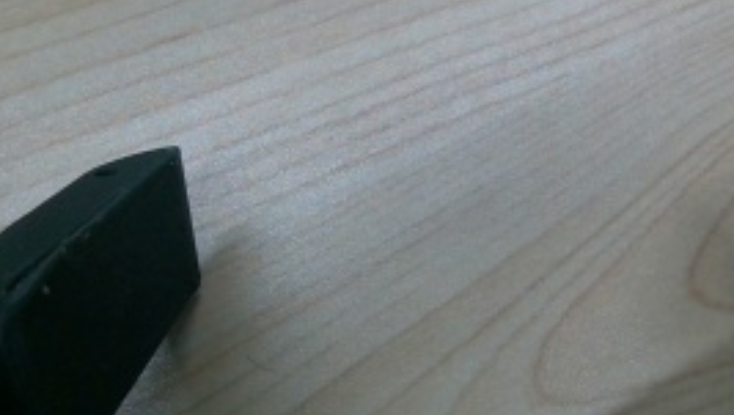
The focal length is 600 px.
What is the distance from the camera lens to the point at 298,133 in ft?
0.317

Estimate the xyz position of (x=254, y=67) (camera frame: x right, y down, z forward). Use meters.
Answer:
(-0.019, -0.024, 0.102)

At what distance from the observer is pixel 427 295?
86mm

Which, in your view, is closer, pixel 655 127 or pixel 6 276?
pixel 6 276

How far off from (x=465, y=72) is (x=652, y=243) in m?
0.040

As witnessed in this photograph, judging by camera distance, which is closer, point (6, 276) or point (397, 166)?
point (6, 276)

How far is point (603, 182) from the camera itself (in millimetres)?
89

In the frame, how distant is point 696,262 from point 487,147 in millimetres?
35

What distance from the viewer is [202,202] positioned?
0.309 ft

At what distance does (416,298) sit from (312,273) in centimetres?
1.5

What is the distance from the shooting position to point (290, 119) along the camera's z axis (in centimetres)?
9.8

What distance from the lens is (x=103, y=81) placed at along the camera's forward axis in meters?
0.104

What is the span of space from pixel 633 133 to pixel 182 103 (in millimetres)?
74

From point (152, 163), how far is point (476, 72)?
0.053m

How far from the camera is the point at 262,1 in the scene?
10.7 centimetres

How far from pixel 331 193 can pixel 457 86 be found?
2.8 cm

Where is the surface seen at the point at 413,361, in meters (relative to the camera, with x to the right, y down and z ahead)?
(0.007, 0.021, 0.082)

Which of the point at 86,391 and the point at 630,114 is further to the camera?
the point at 630,114

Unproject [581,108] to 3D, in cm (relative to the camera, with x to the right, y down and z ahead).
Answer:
(3.5, -1.6, 9.4)

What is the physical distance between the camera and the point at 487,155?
92 millimetres

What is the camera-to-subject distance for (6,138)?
3.98 inches
